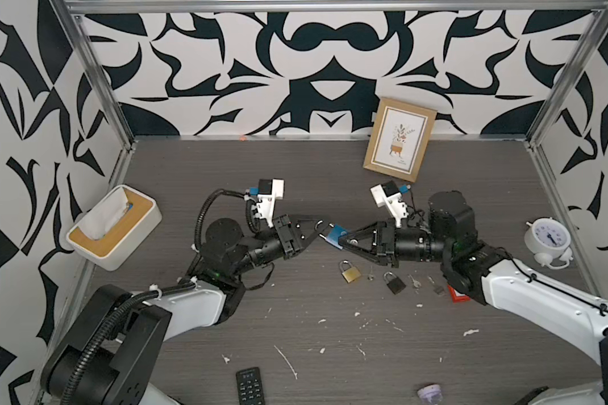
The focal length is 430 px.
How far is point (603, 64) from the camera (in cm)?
101.1
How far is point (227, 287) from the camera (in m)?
0.683
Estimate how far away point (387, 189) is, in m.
0.777
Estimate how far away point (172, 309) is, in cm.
52.3
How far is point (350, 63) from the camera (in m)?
1.103
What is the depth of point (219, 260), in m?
0.647
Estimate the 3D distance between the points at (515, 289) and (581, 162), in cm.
68.0
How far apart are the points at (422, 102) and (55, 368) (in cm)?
103.4
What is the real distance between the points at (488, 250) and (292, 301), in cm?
44.5
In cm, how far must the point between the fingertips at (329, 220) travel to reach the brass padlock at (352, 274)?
24.6
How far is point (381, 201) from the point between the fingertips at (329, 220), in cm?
9.8
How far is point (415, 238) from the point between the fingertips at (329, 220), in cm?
15.6
